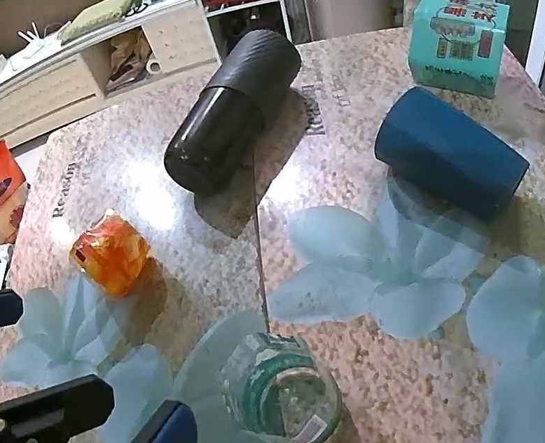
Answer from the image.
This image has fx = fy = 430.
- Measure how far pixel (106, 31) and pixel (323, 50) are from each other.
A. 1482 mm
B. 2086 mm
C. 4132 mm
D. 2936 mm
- A
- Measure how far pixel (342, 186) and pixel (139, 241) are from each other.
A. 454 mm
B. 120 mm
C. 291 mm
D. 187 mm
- D
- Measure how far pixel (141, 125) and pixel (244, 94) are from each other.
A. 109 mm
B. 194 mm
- B
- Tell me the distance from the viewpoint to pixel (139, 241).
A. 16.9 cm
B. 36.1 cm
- B
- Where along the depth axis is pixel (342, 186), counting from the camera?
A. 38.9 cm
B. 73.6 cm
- A
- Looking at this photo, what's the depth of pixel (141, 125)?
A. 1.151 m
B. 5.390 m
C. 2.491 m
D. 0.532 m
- D
